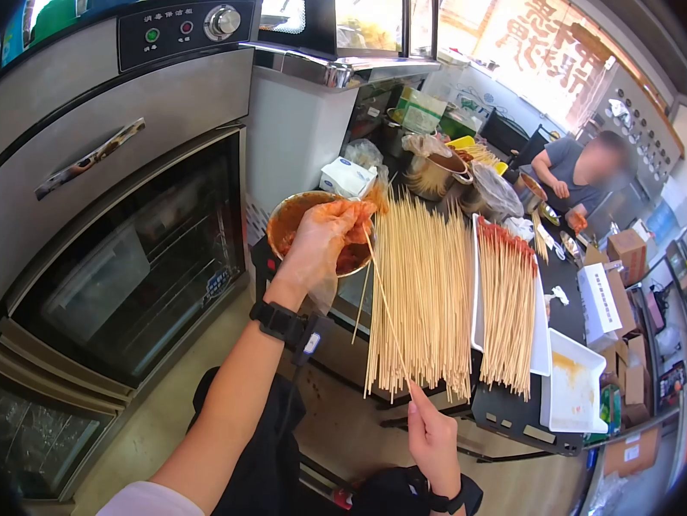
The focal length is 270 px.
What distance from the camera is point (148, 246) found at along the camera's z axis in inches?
20.87

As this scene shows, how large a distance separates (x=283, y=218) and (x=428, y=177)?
0.44m

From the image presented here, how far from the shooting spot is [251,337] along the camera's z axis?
265mm

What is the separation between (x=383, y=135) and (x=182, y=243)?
0.75m

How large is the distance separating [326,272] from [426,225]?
0.39 metres

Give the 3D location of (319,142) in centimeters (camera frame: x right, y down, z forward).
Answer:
(-4.8, -23.2, 49.6)

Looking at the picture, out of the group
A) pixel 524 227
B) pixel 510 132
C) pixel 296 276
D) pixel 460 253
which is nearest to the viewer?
pixel 296 276

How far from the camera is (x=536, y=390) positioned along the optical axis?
0.42 meters

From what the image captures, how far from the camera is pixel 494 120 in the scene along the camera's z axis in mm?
1826

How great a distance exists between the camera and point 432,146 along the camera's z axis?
586 mm

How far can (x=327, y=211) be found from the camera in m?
0.33

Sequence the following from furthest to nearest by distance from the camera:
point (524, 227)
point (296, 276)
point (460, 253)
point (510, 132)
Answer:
1. point (510, 132)
2. point (524, 227)
3. point (460, 253)
4. point (296, 276)

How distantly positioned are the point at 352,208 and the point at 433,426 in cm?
27.7

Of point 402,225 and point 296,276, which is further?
point 402,225

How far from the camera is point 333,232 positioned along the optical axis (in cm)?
30.0

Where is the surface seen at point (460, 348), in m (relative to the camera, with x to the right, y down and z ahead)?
(0.209, 0.159, 0.418)

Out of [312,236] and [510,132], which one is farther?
[510,132]

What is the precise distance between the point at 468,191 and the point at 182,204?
760 mm

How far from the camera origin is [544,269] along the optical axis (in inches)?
27.23

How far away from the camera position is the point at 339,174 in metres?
0.56

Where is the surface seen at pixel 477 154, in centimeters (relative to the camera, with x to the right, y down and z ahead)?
(57.6, -44.0, 96.5)

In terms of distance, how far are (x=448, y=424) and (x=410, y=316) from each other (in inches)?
9.17
